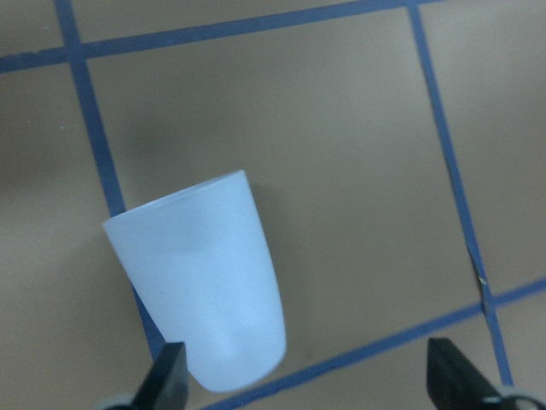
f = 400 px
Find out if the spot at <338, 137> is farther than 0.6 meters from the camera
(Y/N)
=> N
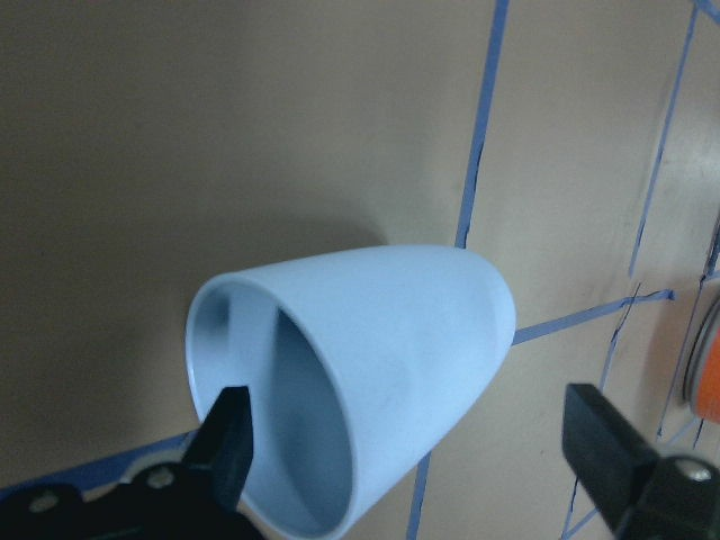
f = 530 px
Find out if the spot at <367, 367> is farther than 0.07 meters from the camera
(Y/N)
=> Y
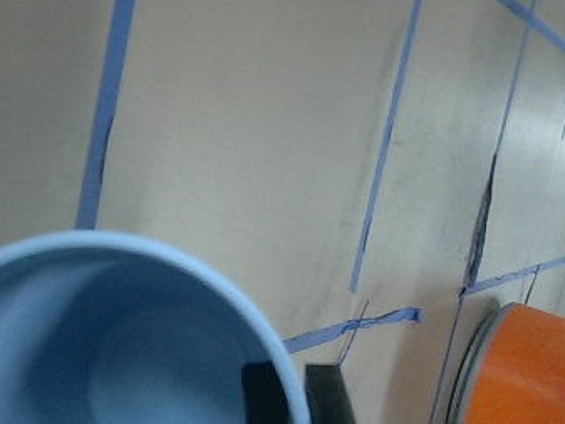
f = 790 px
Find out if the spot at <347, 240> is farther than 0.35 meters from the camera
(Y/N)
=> Y
